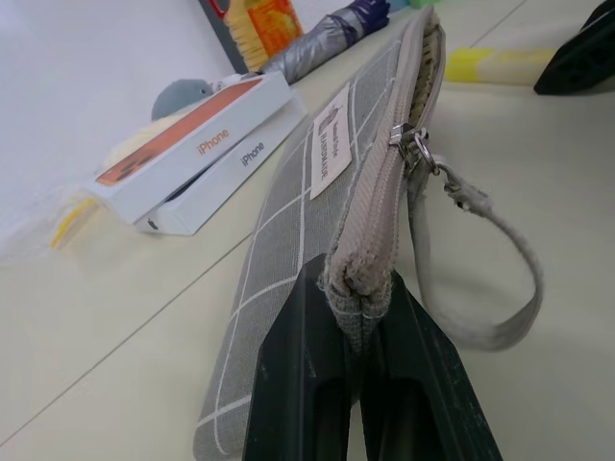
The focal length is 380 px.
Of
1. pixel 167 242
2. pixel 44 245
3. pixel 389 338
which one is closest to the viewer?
pixel 389 338

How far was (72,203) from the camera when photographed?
0.496 metres

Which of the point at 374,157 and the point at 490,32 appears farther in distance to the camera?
the point at 490,32

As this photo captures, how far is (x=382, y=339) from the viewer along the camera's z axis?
0.204 ft

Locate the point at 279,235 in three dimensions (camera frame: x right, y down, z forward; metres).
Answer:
(-0.011, 0.001, 0.143)

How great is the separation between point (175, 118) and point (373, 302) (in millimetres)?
450

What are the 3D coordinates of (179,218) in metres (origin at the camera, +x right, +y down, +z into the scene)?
(-0.094, -0.010, 0.278)

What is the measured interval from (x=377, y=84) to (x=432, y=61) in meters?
0.022

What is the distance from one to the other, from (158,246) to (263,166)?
0.356ft

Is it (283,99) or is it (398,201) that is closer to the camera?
(398,201)

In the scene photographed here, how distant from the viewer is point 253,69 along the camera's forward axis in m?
0.565

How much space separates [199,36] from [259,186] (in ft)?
2.057

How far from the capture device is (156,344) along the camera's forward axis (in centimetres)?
19.5

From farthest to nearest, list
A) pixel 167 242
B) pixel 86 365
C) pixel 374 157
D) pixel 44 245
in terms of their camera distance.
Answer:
pixel 44 245 > pixel 167 242 > pixel 86 365 > pixel 374 157

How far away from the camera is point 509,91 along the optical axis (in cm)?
23.4

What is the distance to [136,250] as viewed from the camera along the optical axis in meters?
0.304

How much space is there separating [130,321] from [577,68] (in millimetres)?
284

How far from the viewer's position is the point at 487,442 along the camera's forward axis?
5.4 cm

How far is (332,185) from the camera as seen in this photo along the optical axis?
13.4 centimetres

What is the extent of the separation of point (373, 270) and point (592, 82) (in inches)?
8.36

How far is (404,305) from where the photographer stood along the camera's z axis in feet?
0.220

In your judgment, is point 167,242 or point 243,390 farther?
point 167,242

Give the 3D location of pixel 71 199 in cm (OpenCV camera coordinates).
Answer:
(-31.9, -4.5, 51.0)
